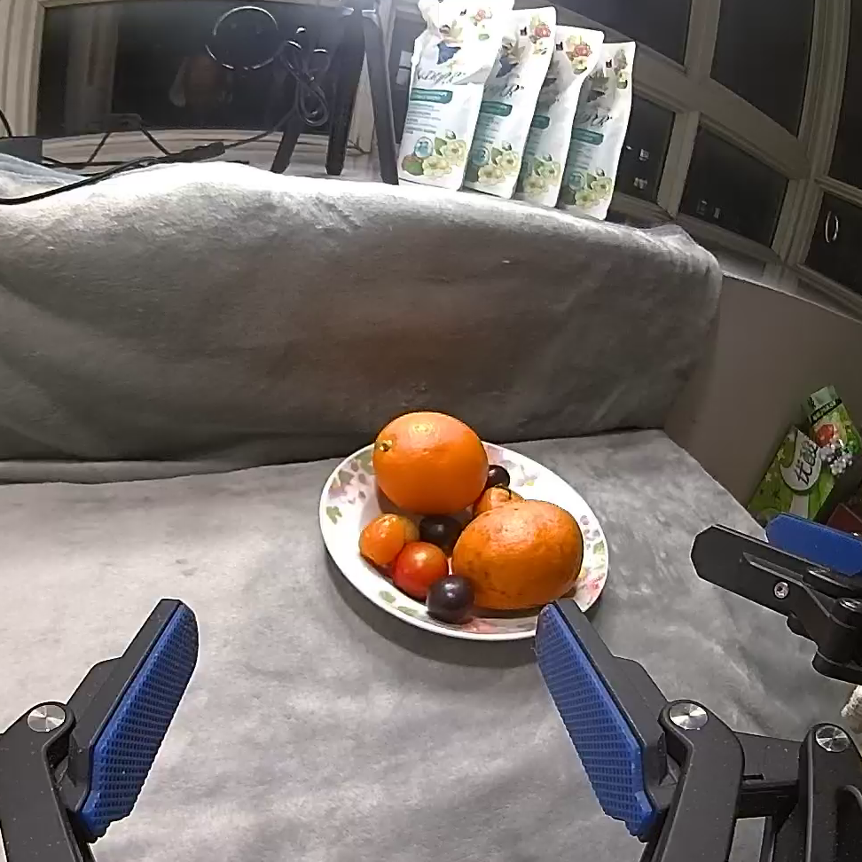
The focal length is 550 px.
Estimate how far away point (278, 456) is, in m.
0.399
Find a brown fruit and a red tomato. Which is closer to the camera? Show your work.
Brown fruit: pixel (522, 554), depth ~ 25.7 cm
Red tomato: pixel (419, 562), depth ~ 29.2 cm
Comparison: 25.7 < 29.2
Answer: brown fruit
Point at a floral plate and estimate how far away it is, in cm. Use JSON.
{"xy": [350, 498], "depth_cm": 33.8}
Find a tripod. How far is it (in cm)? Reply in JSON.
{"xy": [360, 34], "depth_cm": 33.6}
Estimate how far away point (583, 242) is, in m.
0.376
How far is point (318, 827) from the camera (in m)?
0.189
